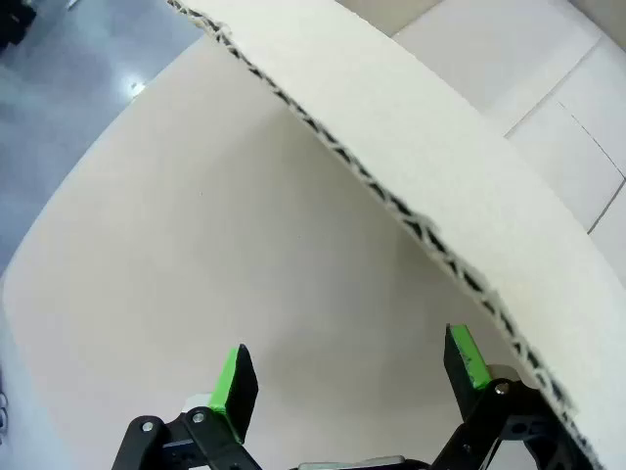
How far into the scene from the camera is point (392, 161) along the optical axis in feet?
0.413

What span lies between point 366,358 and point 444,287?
74 millimetres

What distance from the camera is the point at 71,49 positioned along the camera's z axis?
5.629 ft

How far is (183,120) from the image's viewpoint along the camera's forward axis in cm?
30.1

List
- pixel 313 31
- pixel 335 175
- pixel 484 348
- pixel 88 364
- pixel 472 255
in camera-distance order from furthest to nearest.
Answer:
1. pixel 88 364
2. pixel 335 175
3. pixel 484 348
4. pixel 313 31
5. pixel 472 255

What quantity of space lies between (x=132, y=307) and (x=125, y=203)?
3.89 inches

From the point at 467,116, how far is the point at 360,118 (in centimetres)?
4.6

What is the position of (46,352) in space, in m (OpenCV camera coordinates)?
(-0.307, 0.133, 0.315)

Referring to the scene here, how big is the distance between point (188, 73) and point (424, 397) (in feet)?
1.145

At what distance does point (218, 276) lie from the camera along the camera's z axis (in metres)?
0.272

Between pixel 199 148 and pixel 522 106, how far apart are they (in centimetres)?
27.3

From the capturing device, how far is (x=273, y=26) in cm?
14.8

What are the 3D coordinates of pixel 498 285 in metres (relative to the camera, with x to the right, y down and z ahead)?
(0.065, 0.016, 0.111)

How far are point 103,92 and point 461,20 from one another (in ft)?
6.190

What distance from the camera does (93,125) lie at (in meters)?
1.527

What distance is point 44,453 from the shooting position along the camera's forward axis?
1.001ft

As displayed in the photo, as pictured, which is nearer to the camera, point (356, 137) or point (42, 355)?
point (356, 137)

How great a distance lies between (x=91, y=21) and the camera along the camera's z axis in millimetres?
1715

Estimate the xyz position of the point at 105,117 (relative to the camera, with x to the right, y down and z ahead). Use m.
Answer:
(-1.040, -0.612, 1.514)

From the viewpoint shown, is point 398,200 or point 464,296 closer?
point 398,200

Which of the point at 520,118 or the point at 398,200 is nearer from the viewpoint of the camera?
the point at 398,200

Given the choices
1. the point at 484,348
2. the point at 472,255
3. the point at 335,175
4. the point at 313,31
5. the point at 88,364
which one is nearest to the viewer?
the point at 472,255

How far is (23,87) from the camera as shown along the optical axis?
1.815m
